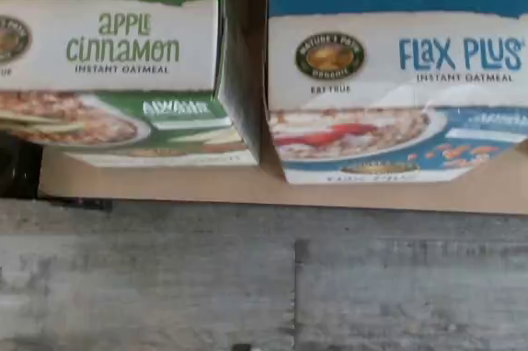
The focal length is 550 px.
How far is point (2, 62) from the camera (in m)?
0.24
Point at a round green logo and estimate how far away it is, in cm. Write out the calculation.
Position in the image: (328, 56)
Opposite edges: (296, 56), (364, 56)
Span in pixels = 364 - 296 = 68 px
Real span ≈ 2.9 cm
Depth = focal length × real span / span in pixels = 550 × 2.9 / 68 = 23.5 cm
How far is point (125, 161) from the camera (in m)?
0.39
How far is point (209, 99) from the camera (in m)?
0.23
